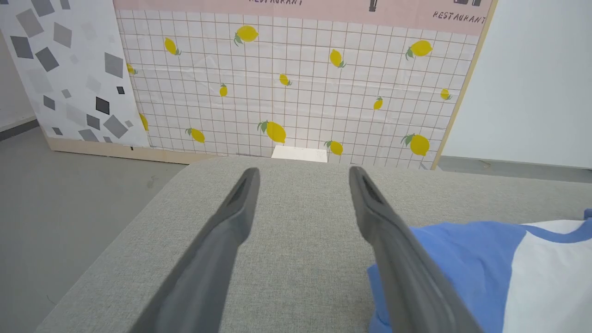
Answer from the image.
the lemon-print panel at (296, 83) or pixel (256, 270) farther away: lemon-print panel at (296, 83)
pixel (516, 202) depth value (centimetres): 34.7
pixel (545, 145) camera range (centimetres): 107.2
pixel (526, 73) depth from viewpoint (centimetres): 92.2
the lemon-print panel at (296, 83) ↔ pixel (337, 203) distance (centimetres): 62.1
nearer the camera, pixel (200, 241) or pixel (337, 203): pixel (200, 241)
depth reading for pixel (391, 128) (centimetres): 89.5
